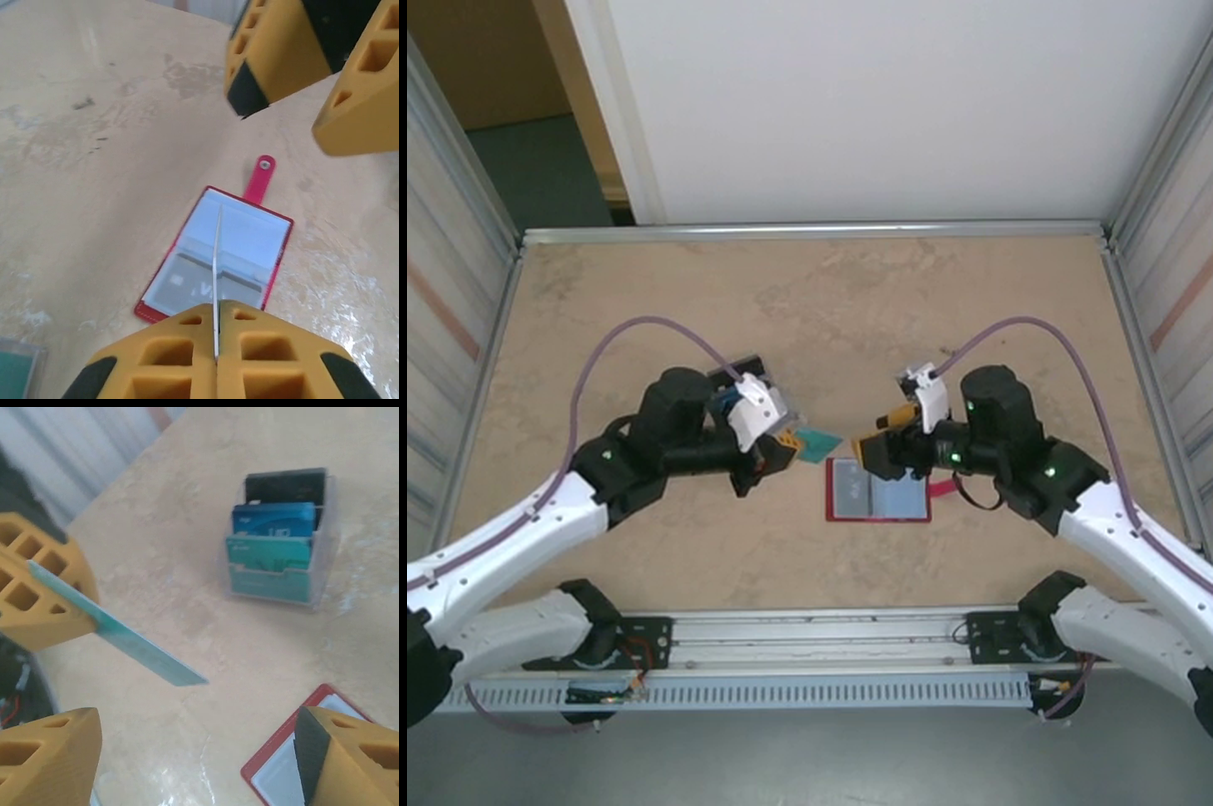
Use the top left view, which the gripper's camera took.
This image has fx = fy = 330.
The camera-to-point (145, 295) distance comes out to 28.8 centimeters.
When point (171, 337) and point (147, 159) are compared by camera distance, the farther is point (147, 159).
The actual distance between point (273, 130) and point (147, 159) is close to 17.5 centimeters.
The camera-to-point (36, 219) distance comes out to 33.5 centimeters.
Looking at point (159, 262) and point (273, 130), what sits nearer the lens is point (159, 262).
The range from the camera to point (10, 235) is 32.3 centimeters.
